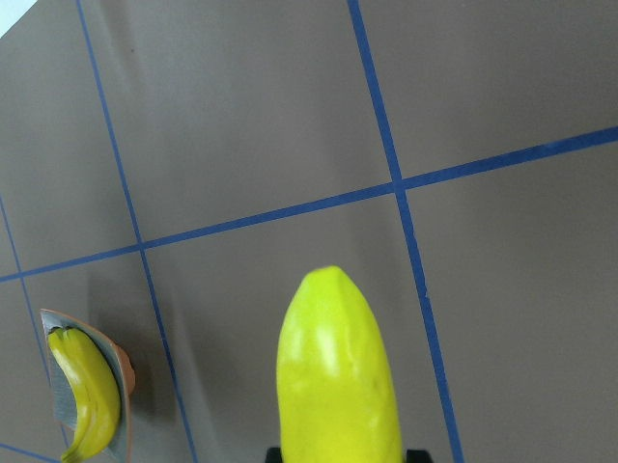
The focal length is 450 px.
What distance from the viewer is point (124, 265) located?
2.192 feet

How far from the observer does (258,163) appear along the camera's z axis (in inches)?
19.32

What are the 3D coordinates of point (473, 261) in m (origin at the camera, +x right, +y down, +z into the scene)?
(0.140, 0.027, 0.379)

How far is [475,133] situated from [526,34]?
79 millimetres

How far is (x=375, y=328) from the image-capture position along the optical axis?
0.145 m

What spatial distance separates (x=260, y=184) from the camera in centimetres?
49.4

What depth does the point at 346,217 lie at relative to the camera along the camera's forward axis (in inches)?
17.35

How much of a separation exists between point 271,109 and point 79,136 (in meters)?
0.371

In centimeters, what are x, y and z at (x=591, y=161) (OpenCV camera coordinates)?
(20.3, -4.9, 32.0)

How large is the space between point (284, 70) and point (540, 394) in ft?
1.235

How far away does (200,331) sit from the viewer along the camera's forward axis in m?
0.596

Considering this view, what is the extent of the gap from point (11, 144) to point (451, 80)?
0.786 m

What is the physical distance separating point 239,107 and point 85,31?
0.999ft

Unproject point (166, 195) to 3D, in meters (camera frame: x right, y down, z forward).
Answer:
(-0.187, -0.046, 0.585)

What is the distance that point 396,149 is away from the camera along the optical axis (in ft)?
1.313

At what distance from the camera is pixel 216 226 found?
54.4 centimetres

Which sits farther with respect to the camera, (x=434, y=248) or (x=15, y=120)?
(x=15, y=120)

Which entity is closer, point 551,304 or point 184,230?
point 551,304

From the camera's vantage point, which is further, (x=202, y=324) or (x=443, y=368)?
(x=202, y=324)

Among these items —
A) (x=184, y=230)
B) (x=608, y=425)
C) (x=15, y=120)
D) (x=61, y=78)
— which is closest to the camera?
(x=608, y=425)

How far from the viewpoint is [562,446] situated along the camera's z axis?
1.197 feet

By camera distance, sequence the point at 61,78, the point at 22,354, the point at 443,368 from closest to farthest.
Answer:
the point at 443,368 < the point at 61,78 < the point at 22,354

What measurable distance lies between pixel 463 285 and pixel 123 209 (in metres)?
0.485
